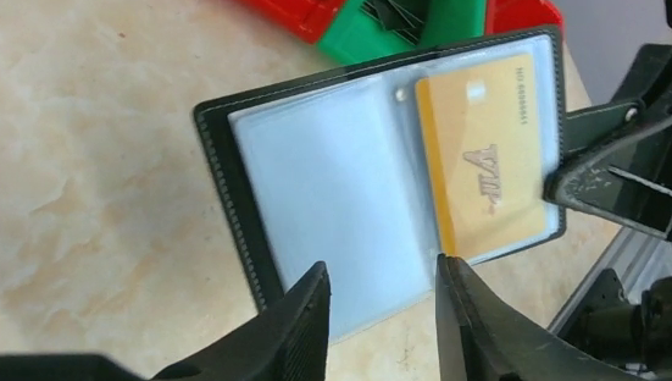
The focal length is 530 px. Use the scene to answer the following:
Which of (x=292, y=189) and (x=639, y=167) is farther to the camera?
(x=639, y=167)

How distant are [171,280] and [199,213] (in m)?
0.046

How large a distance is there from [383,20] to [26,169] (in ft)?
0.999

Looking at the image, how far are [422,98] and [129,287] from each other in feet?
0.668

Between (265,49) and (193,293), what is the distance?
186 millimetres

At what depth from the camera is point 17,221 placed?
28.9 centimetres

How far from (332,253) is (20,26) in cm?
23.2

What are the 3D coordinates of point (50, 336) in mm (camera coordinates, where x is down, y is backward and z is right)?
(75, -285, -146)

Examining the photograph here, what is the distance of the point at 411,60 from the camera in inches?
8.31

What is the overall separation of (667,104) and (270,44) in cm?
27.5

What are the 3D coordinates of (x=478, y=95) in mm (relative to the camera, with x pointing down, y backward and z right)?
(-40, -219, 61)

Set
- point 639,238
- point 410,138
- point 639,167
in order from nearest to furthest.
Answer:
point 410,138 → point 639,167 → point 639,238

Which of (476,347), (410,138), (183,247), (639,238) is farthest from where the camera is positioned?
(639,238)

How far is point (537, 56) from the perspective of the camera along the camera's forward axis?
0.721 ft

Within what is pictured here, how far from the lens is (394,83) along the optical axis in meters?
0.211

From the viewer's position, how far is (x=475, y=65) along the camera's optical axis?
0.215m

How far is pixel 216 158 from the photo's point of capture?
0.191 meters

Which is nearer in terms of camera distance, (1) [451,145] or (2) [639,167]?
(1) [451,145]

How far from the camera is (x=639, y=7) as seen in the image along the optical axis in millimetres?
665

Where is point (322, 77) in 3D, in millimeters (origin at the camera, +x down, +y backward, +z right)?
(-42, -201, -4)

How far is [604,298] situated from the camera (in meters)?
0.584

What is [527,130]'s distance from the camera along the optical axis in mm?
228

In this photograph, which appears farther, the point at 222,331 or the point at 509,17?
the point at 509,17
